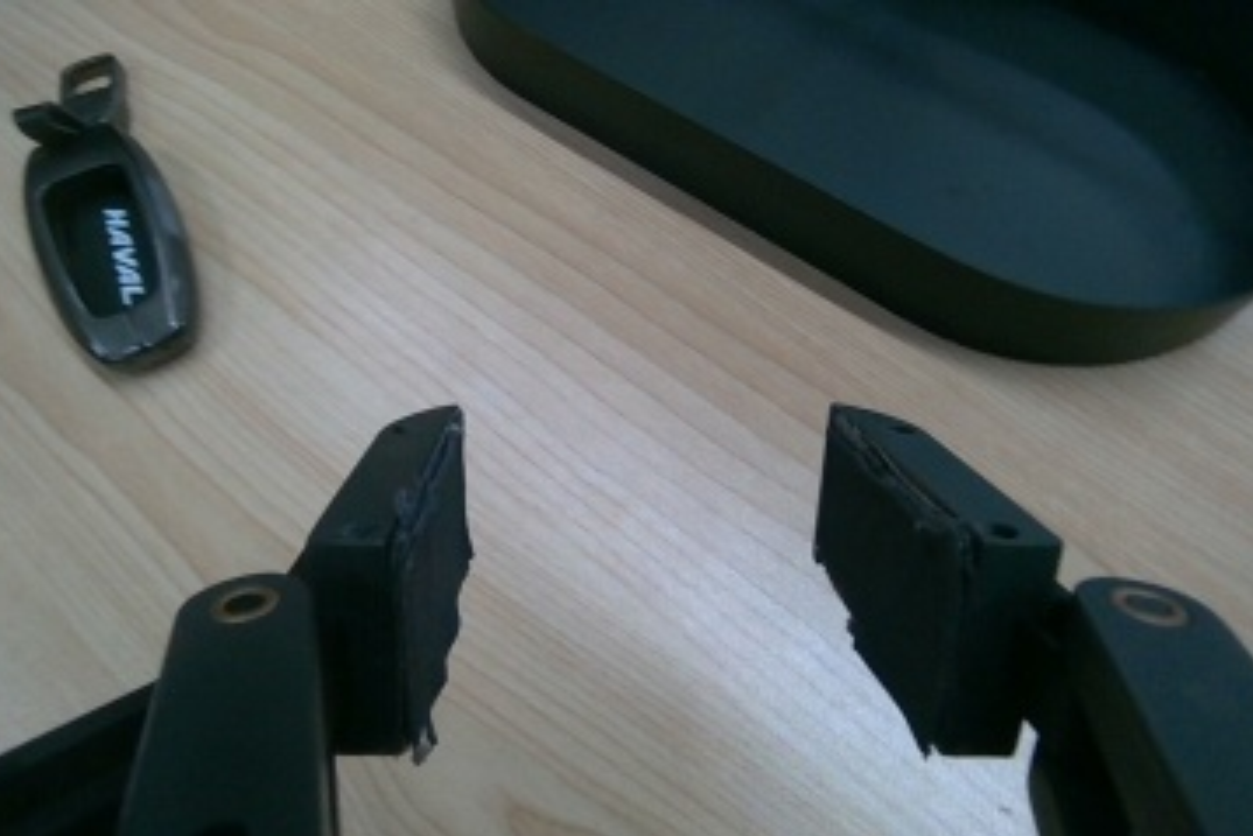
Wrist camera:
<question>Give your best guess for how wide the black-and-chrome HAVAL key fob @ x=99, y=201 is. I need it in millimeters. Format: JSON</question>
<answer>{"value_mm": 40}</answer>
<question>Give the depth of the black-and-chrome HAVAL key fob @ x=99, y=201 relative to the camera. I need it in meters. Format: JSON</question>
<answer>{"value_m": 0.233}</answer>
